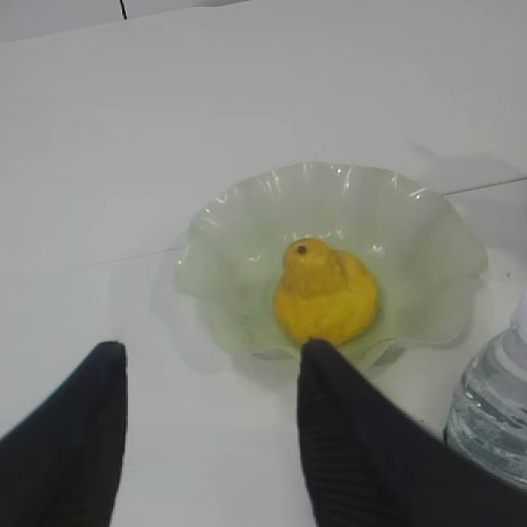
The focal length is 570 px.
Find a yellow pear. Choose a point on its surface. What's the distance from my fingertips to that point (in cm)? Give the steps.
Where the fingertips would meet: pixel (211, 381), depth ≈ 12.0 cm
Yellow pear: pixel (325, 299), depth ≈ 38.0 cm
Forward = object depth - fingertip depth = 38.0 - 12.0 = 26.0 cm
Right of the fingertips ≈ 8.1 cm
Down from the fingertips ≈ 1.3 cm
Total distance = √(forward² + right² + down²) = √(26.0² + 8.1² + 1.3²) = 27.3 cm
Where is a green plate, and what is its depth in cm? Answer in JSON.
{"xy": [230, 221], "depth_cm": 48.0}
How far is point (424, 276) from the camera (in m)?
0.43
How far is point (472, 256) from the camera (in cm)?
40.1
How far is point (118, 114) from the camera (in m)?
0.73
